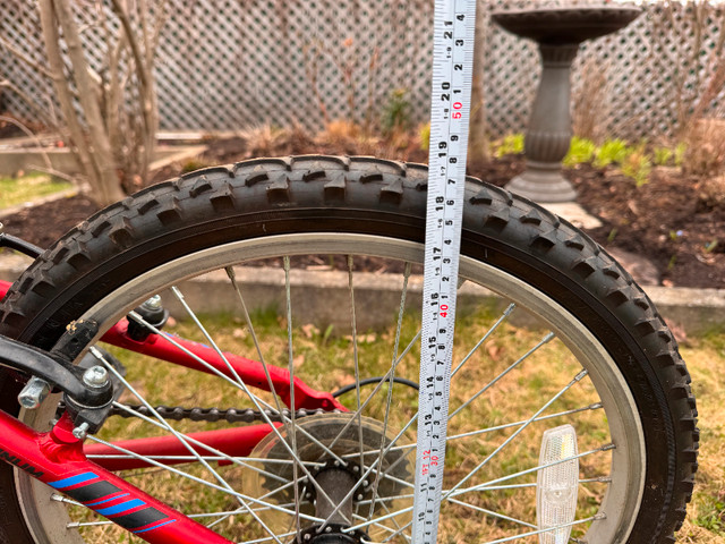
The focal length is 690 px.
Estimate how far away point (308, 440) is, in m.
0.534
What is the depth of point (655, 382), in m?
0.443
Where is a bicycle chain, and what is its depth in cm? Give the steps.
Pixel: (212, 414)
Edge pixels: (110, 414), (339, 411)
Size in pixels = √((339 - 110)² + (414 - 411)²) = 229 px
Actual size ≈ 20.2 cm
Depth = focal length · actual size / size in pixels = 690 · 20.2 / 229 = 60.9 cm
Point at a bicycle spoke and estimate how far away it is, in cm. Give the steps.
Pixel: (291, 384)
Edge pixels: (287, 257), (298, 532)
Size in pixels = √((298 - 287)² + (532 - 257)²) = 275 px
Actual size ≈ 19.4 cm
Depth = focal length · actual size / size in pixels = 690 · 19.4 / 275 = 48.7 cm
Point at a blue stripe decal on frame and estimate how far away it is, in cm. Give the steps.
Pixel: (73, 481)
Edge pixels: (48, 484), (97, 475)
Size in pixels = √((97 - 48)² + (484 - 475)²) = 50 px
Actual size ≈ 3.2 cm
Depth = focal length · actual size / size in pixels = 690 · 3.2 / 50 = 44.2 cm
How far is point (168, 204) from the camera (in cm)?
42.1
